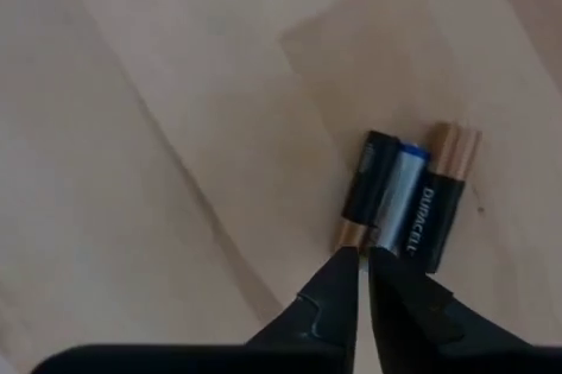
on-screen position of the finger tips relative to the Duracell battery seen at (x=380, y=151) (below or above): Below.
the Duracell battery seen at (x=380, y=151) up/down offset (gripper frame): Up: 2.6 cm.
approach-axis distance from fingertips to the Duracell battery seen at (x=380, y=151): 2.3 cm.
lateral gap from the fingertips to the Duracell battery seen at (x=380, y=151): Right: 0.7 cm.
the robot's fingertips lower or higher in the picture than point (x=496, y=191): Lower.
